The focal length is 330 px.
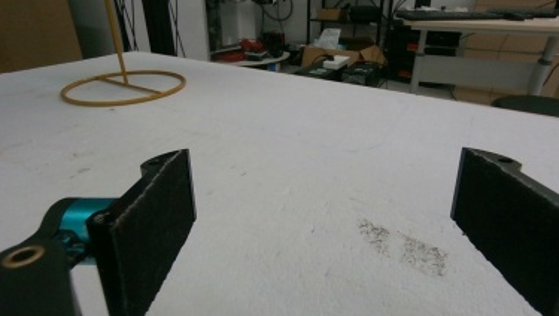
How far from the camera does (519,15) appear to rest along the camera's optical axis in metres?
1.313

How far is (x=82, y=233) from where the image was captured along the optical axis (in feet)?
0.225

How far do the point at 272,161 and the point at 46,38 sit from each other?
1.921 meters

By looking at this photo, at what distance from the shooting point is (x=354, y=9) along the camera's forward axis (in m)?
2.921

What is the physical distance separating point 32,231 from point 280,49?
3267mm

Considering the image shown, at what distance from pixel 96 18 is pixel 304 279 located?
2456 mm

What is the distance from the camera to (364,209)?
0.213 meters

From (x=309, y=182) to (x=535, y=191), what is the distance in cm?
17.5

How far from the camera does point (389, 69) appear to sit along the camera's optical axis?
2801mm

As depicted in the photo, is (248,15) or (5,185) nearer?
(5,185)

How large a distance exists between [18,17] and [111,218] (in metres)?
2.020

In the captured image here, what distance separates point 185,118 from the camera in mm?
356

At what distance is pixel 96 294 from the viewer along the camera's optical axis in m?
0.157

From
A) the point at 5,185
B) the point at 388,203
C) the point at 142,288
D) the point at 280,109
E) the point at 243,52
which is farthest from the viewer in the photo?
the point at 243,52

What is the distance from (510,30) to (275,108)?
1.251 metres

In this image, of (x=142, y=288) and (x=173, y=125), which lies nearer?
(x=142, y=288)

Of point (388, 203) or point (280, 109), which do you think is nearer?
point (388, 203)

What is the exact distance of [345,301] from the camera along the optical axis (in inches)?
5.98

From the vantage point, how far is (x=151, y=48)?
1.469 metres

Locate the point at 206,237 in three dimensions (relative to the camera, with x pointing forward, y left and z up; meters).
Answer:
(0.192, 0.043, -0.047)

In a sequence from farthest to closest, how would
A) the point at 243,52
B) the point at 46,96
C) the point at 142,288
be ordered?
the point at 243,52 → the point at 46,96 → the point at 142,288

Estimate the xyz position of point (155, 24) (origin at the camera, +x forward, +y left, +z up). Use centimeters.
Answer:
(140.2, 53.4, 57.7)

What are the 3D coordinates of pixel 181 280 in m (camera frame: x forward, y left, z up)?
(0.164, 0.049, -0.062)
